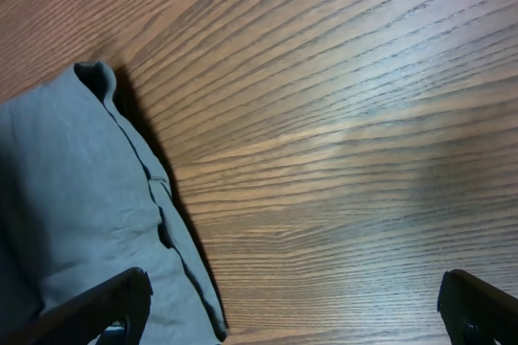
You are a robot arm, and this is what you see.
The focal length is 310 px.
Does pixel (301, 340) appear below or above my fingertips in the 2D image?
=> below
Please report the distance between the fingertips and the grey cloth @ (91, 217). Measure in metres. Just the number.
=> 0.283
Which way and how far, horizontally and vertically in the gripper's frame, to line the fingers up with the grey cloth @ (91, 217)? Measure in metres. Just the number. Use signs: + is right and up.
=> (-0.198, -0.093)
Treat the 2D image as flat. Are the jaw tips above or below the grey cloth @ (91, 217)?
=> below
